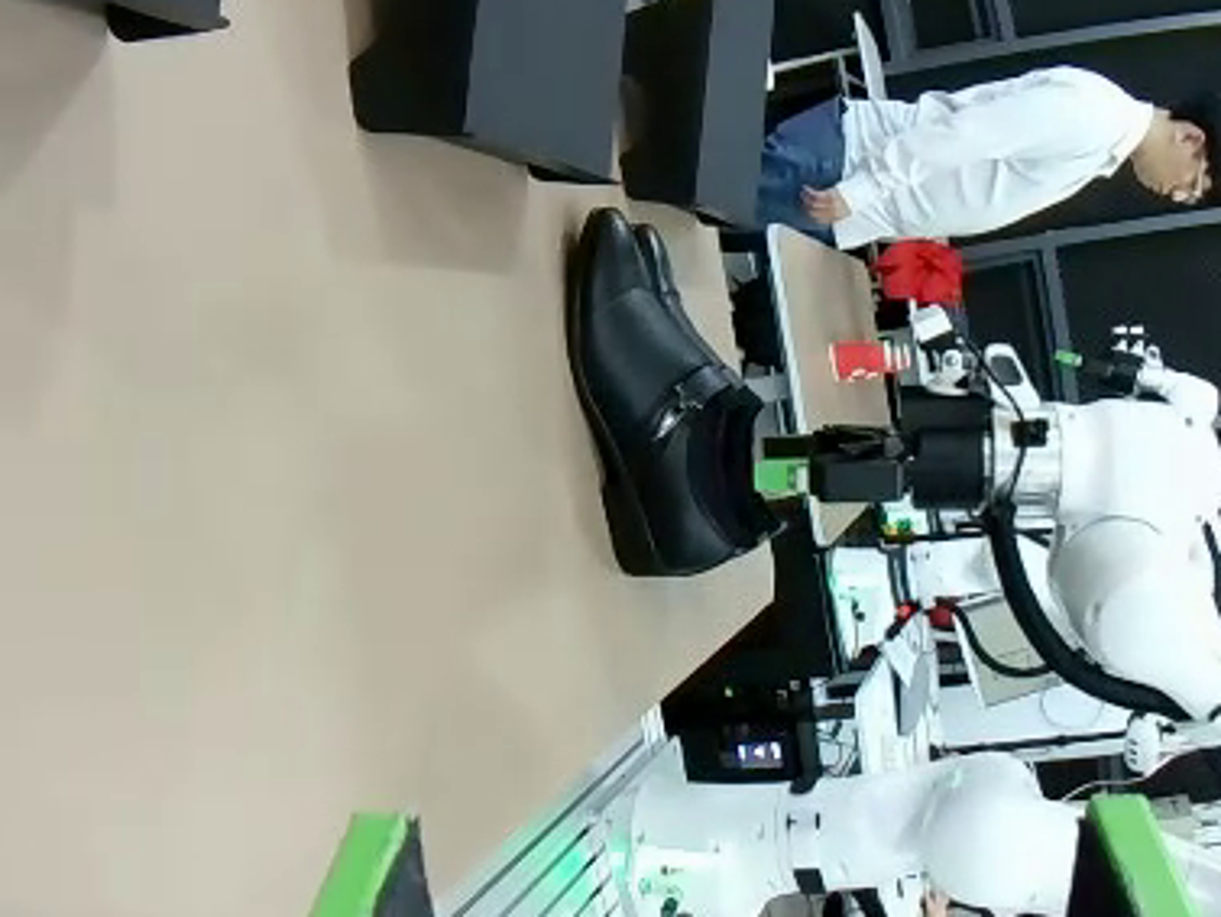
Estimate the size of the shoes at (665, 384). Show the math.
True span ≈ 26.8 cm
Endpoints: (624, 210), (709, 570)
Span in pixels = √((709 - 624)² + (570 - 210)²) = 370 px
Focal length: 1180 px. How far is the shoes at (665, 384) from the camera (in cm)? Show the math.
Depth = focal length × true span / span in pixels = 1180 × 26.8 / 370 = 85.5 cm
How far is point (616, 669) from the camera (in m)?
0.806
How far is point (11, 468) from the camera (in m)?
0.326
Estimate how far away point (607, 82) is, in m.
0.711
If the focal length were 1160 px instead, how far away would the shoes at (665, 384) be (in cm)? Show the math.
Depth = focal length × true span / span in pixels = 1160 × 26.8 / 370 = 84.0 cm
